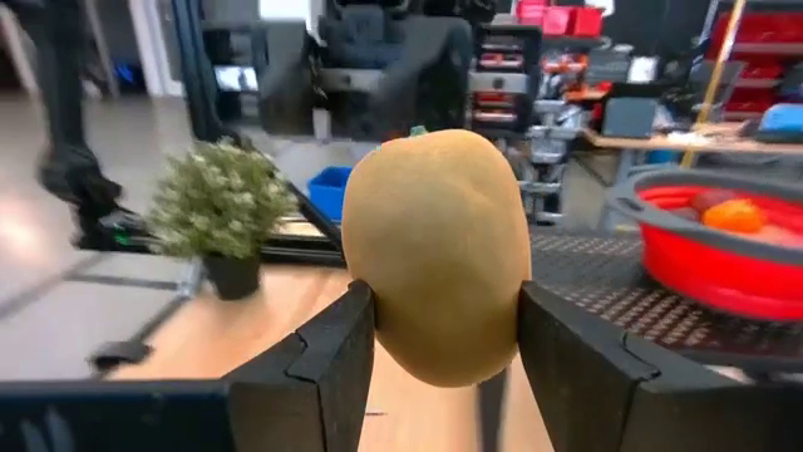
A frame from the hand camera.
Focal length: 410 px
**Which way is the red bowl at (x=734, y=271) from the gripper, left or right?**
Right!

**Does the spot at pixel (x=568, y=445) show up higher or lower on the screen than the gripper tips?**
In the frame, the spot at pixel (x=568, y=445) appears lower than the gripper tips.

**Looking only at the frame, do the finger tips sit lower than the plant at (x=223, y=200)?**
Yes.

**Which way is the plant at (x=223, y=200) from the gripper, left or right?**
Left!

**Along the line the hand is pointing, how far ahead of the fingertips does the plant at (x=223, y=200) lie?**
36.7 cm.

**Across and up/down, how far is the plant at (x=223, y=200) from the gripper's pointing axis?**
It's 22.5 cm left and 8.3 cm down in the gripper's frame.

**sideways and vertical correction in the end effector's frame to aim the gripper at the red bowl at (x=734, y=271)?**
It's 23.7 cm right and 8.0 cm down.

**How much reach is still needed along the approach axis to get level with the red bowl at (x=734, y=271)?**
Still 17.3 cm.

